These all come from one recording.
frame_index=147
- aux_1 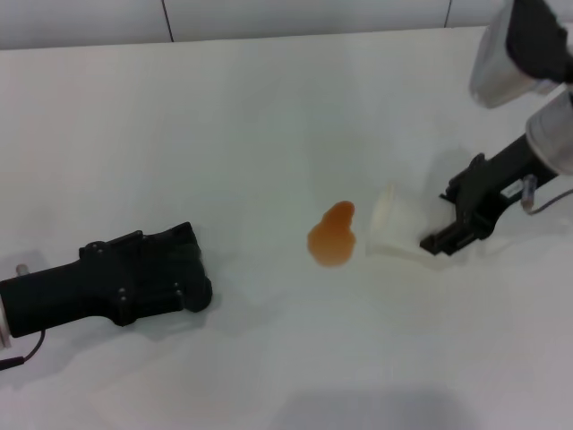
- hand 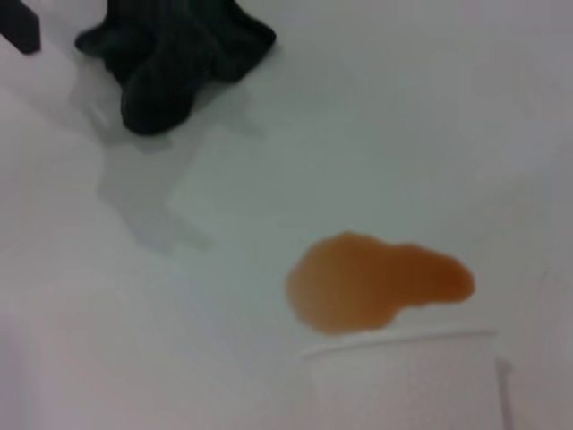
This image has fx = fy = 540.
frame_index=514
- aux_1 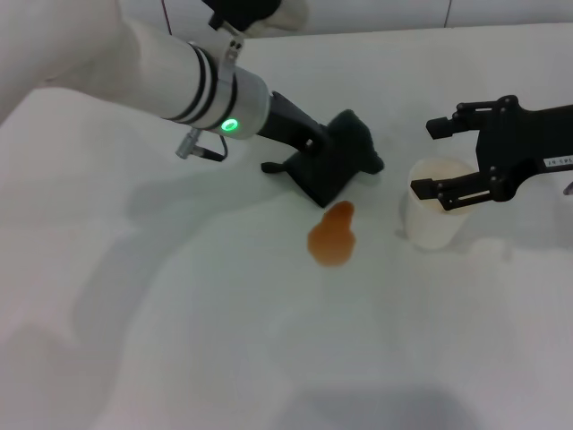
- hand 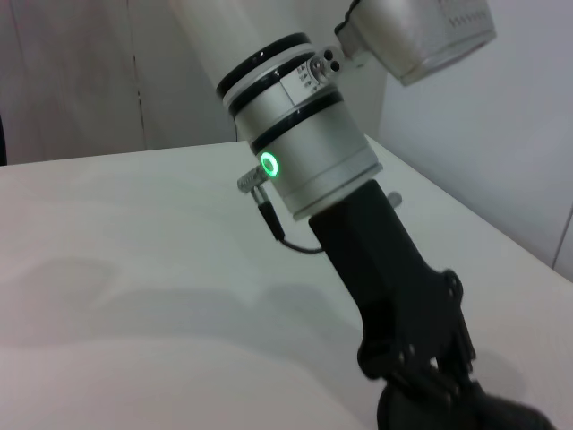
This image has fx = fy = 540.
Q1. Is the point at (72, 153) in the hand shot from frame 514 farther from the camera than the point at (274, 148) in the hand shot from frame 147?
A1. yes

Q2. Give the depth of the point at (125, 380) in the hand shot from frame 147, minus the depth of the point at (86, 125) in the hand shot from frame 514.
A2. -44.9 inches

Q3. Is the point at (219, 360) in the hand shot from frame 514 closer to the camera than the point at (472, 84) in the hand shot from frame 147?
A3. no

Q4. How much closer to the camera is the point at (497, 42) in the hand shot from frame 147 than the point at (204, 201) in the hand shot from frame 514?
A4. 12.3 inches

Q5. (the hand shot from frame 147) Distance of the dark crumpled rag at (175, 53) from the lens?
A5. around 11.2 inches

